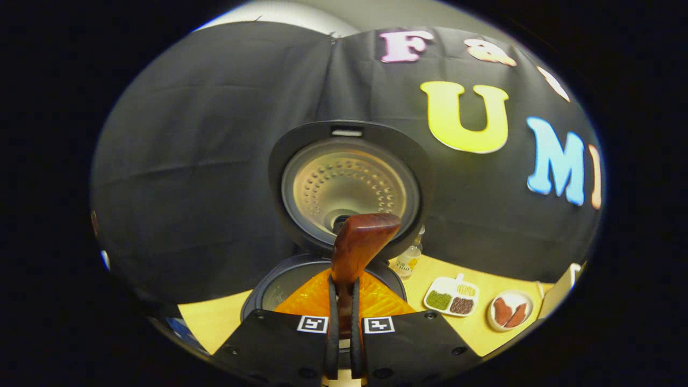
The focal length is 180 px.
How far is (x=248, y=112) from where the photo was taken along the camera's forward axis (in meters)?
0.727

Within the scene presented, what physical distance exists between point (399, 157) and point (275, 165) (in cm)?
16.0

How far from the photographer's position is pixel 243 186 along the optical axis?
78.9cm

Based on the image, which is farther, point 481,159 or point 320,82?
point 320,82

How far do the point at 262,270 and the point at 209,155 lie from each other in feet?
2.505

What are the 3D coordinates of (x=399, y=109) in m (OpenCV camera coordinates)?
(0.206, -0.381, 0.563)

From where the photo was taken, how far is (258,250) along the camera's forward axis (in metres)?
0.825

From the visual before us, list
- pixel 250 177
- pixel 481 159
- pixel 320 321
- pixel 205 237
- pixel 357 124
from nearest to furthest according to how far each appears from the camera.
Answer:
pixel 320 321, pixel 357 124, pixel 481 159, pixel 205 237, pixel 250 177

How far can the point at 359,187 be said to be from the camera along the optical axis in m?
0.230

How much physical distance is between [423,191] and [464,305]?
1.304 ft

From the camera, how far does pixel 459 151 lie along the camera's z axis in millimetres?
482

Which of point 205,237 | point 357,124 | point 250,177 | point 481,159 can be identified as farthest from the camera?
point 250,177

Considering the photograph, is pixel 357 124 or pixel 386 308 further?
pixel 357 124

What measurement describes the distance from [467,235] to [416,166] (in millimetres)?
523

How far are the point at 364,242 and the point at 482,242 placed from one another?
63.3 cm

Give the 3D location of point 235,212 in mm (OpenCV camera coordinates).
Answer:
(-567, 91, 751)

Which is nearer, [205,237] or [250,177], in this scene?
[205,237]

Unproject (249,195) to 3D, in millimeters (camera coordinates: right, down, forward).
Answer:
(-513, -9, 815)

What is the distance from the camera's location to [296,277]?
0.829 feet

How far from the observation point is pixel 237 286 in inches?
27.20

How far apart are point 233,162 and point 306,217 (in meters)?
0.738

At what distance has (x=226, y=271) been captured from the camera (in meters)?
0.665

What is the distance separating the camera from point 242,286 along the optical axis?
28.02 inches
